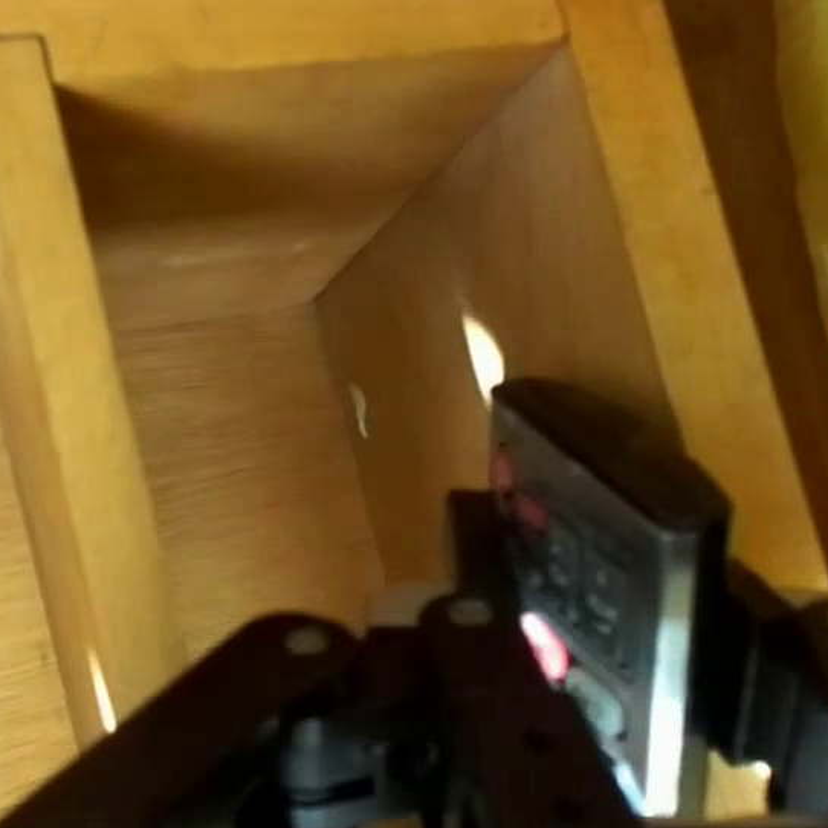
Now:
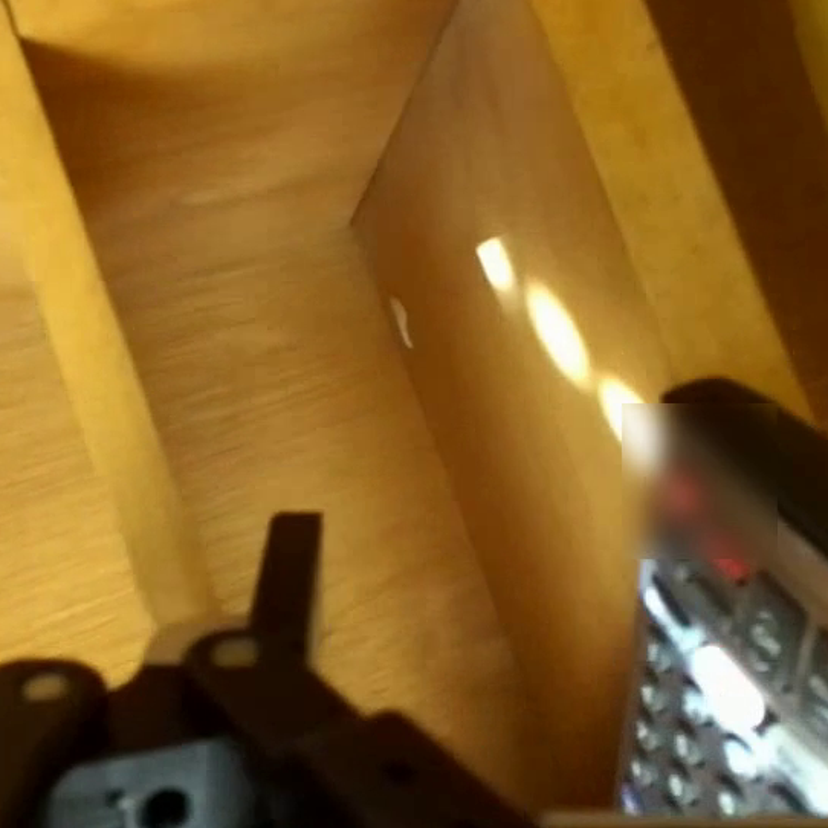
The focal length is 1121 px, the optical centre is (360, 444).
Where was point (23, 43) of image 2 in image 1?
[56, 88]
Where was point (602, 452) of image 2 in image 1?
hidden
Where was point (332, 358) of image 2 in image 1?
[279, 437]
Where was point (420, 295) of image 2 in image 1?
[389, 389]
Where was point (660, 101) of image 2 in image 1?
[710, 248]
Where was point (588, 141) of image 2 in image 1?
[637, 280]
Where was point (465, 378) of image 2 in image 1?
[427, 482]
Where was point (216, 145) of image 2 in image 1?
[214, 214]
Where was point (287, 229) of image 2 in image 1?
[252, 299]
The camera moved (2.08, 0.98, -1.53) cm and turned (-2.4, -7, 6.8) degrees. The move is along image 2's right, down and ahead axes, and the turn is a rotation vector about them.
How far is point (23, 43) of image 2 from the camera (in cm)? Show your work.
Match in image 1: (56, 88)
Lens distortion: small
With the camera's turn undone = (56, 88) rotated by (2.4, 7, -6.8) degrees = (154, 76)
Shift in x = 154 − 23 = 131 px
Pixels from centre = 154 − 360 = -206 px
Depth = (focal length × move right − pixels from centre × move ahead) ÷ shift = (1121 × 2.08 − (-206) × (-1.53)) ÷ 131 = (2331.68 − 315.18) ÷ 131 = 2016.5 ÷ 131 = 15.4 cm
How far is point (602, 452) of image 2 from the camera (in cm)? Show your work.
Match in image 1: hidden, so can't triangulate
Estimated depth ≈ 20.0 cm
